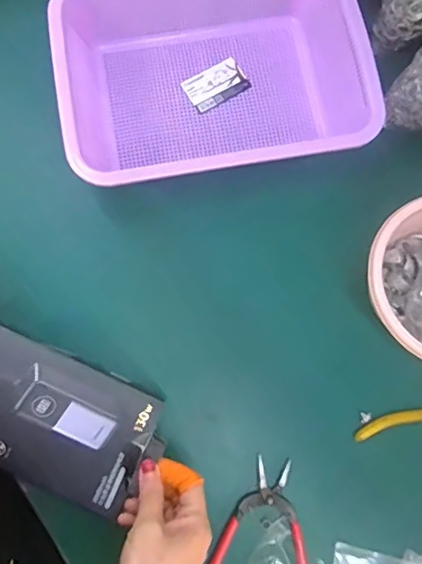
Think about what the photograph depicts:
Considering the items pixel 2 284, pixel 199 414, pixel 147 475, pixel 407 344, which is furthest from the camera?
pixel 199 414

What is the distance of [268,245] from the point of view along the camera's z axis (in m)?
0.65

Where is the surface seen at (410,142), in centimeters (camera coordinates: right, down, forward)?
(22.5, -15.8, 58.7)

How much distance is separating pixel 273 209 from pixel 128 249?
0.18m

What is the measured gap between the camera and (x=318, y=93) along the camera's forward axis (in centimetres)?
54.7

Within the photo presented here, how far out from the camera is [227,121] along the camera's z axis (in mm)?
563

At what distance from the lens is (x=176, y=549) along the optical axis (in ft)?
1.28

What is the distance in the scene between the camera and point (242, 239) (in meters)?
0.65

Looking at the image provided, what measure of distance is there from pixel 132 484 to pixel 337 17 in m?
0.48

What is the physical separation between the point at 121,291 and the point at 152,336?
0.07m

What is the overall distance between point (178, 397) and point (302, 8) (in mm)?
466

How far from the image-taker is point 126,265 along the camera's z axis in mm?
625

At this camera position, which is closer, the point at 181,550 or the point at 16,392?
the point at 181,550

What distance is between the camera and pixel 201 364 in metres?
0.65

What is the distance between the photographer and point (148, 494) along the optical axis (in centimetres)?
42.4

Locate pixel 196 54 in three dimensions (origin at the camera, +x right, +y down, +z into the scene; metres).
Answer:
(-0.017, -0.259, 0.573)

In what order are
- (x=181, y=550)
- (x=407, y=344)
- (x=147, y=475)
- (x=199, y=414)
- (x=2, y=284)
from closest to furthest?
(x=181, y=550) → (x=147, y=475) → (x=407, y=344) → (x=2, y=284) → (x=199, y=414)

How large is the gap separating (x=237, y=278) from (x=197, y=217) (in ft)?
0.30

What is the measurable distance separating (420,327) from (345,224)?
17.6 cm

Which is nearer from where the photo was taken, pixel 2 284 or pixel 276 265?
pixel 2 284

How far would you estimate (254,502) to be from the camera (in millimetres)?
512

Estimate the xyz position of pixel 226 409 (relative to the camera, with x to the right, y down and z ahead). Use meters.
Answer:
(0.017, 0.146, 0.636)

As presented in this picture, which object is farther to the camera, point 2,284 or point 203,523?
point 2,284
